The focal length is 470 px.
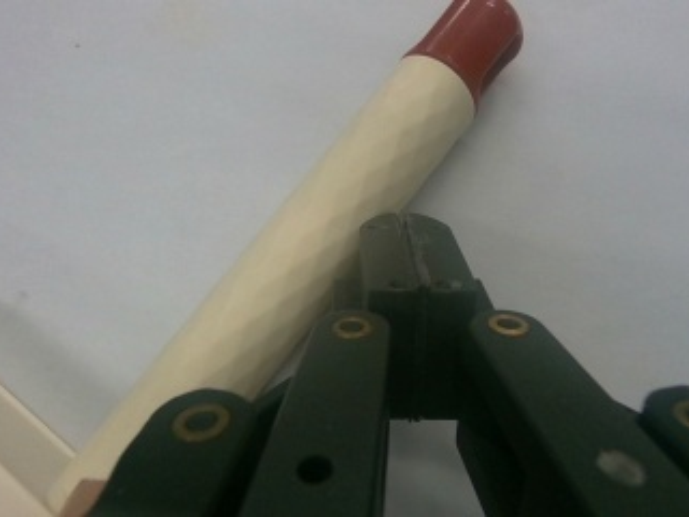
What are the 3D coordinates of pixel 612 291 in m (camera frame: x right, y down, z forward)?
(0.064, 0.008, 0.109)

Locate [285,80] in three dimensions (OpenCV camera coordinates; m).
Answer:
(-0.017, -0.053, 0.140)

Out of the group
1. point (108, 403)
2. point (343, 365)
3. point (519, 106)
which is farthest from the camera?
point (519, 106)

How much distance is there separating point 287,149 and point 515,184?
2.47 inches

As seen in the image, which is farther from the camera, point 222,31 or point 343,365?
point 222,31

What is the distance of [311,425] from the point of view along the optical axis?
5.4 centimetres

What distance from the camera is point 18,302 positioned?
120 millimetres

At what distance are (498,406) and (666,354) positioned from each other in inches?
2.66

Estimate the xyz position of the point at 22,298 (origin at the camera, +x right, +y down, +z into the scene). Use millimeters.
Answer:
(-80, 10, 120)

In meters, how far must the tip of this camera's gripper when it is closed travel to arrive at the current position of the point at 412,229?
0.022

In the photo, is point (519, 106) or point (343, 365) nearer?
point (343, 365)

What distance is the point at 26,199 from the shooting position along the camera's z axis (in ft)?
0.431

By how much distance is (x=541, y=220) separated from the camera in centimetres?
11.7

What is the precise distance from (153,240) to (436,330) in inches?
3.22

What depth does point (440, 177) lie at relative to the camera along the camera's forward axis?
4.88 inches

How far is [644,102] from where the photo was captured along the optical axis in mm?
128

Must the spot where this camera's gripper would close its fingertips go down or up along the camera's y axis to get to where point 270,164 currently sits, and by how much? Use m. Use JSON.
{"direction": "up", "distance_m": 0.032}

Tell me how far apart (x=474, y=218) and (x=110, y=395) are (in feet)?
0.318

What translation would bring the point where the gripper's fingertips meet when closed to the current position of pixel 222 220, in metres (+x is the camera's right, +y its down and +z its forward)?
(-0.046, -0.016, 0.012)

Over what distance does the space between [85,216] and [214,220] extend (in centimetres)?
3.5

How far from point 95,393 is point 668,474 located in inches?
4.37

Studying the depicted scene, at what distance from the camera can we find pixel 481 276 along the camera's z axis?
113 mm

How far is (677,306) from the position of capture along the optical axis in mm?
106

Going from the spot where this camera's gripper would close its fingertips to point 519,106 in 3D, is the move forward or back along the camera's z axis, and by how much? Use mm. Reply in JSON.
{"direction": "forward", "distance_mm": 19}

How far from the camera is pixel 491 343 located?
0.068 meters

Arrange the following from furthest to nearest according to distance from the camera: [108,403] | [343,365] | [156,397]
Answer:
[108,403] → [156,397] → [343,365]
